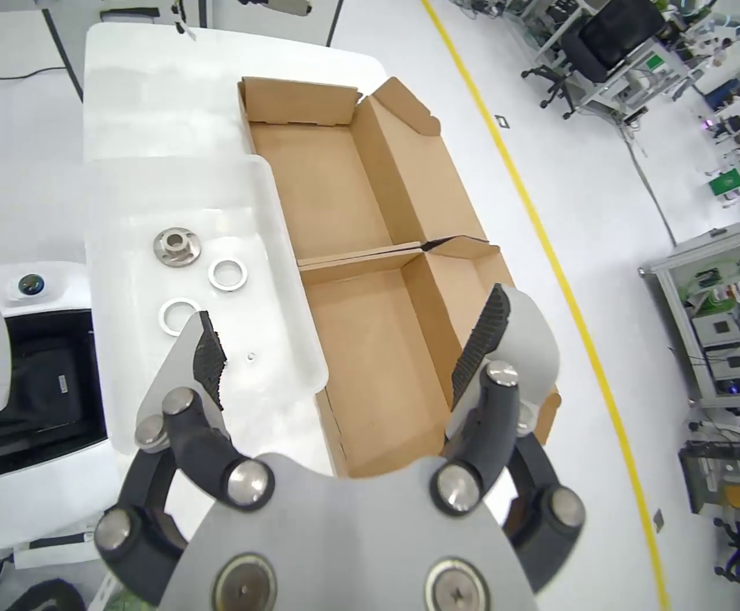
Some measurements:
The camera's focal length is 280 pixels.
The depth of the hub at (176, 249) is 354 millimeters.
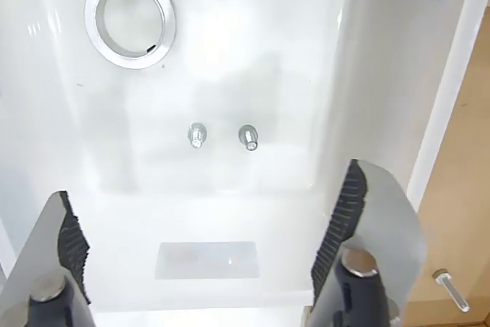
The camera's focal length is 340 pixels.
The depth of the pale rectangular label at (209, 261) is 200 millimeters.
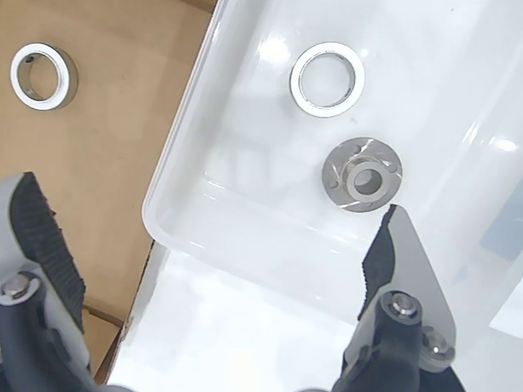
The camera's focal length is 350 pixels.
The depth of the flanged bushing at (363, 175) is 241 millimeters.
